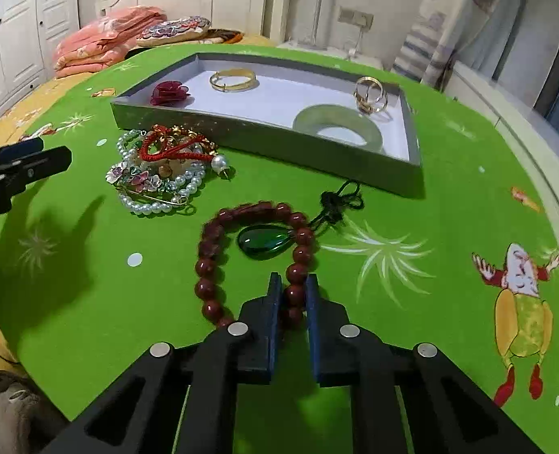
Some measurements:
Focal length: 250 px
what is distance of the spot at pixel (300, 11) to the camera The spot at pixel (300, 11) sits about 36.6 in away.
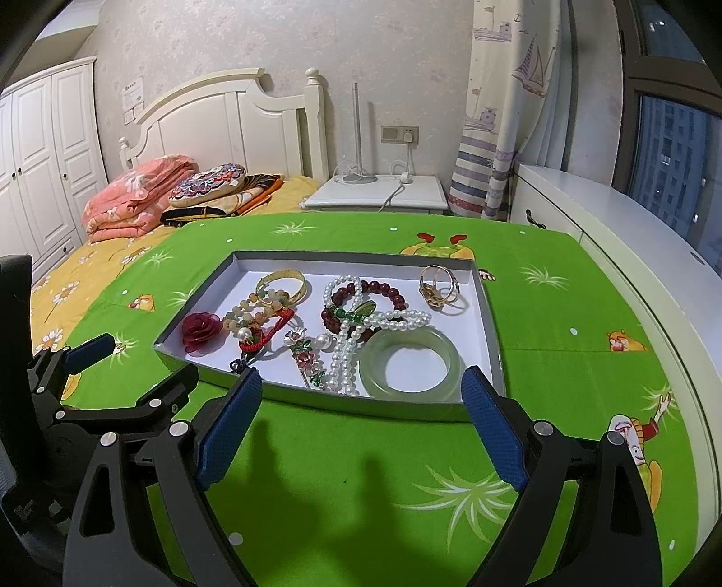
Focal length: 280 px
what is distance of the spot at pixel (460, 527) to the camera The spot at pixel (460, 527) sits about 4.7 in away.
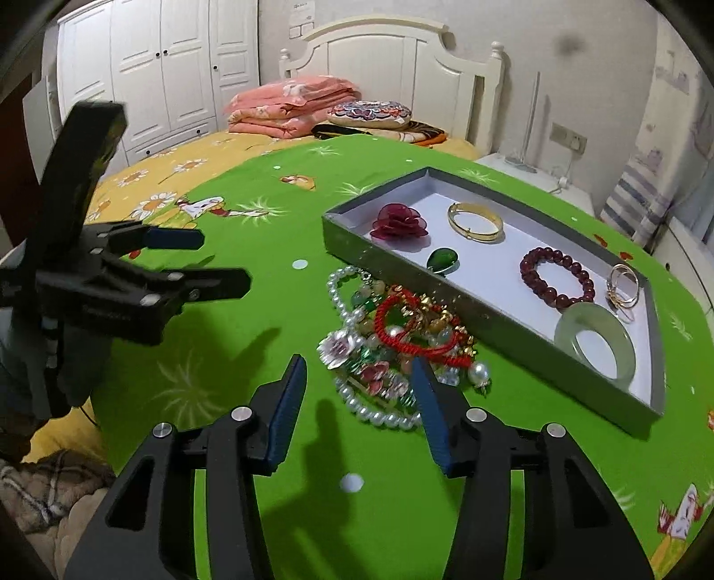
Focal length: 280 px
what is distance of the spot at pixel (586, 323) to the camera The spot at pixel (586, 323) sits about 6.2 in away.
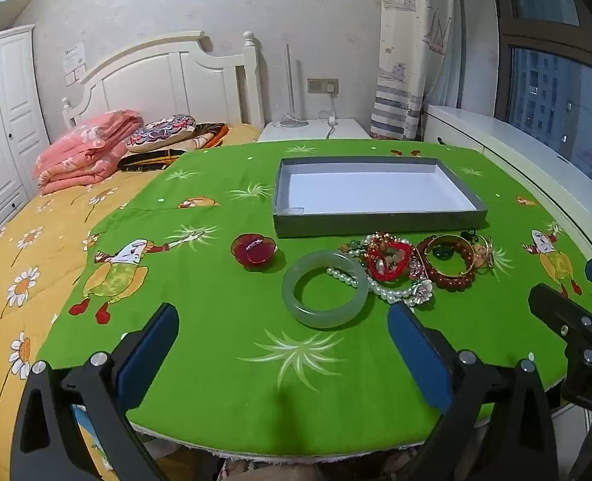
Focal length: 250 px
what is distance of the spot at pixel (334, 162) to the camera The spot at pixel (334, 162) sits about 16.3 in away.
